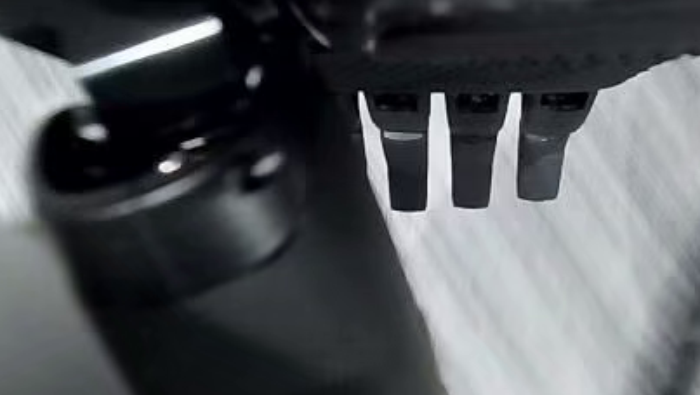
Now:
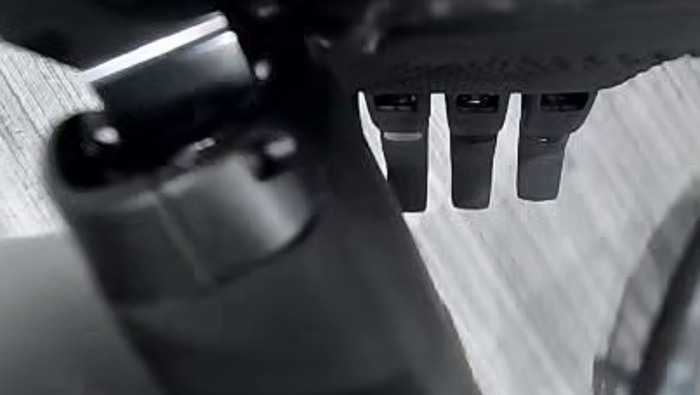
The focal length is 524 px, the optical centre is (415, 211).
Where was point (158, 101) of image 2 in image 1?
on the gripper
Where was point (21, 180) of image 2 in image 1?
hidden
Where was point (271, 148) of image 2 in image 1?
moved
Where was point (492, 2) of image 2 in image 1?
on the gripper
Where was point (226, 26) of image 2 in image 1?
moved
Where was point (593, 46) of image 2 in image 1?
on the gripper
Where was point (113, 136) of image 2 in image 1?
on the gripper
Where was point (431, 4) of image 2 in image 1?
on the gripper
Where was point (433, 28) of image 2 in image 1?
on the gripper
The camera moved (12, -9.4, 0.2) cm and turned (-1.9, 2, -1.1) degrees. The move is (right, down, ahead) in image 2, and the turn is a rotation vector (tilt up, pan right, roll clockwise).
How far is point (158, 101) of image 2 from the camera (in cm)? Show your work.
In image 1: it moves with the camera, so can't triangulate
Depth ≈ 5.3 cm
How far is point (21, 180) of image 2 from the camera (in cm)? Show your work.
In image 1: hidden, so can't triangulate
Depth ≈ 55.2 cm
